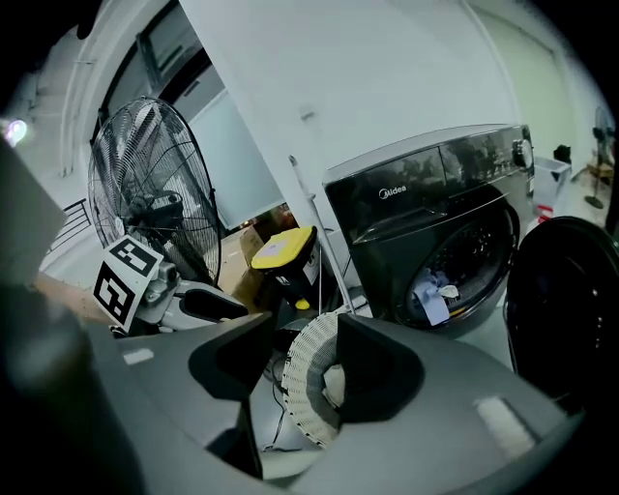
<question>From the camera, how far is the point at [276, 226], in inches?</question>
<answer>I'd say 63.6in.</answer>
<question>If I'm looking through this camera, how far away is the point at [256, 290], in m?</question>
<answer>It's about 1.034m away.</answer>
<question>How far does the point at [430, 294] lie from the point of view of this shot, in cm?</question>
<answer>I'd estimate 42.0cm.</answer>
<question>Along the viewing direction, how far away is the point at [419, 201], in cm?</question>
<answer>About 21.0cm.</answer>
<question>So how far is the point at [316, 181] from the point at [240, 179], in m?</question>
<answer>About 0.812m apart.</answer>
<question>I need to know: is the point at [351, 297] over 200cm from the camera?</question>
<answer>nope</answer>
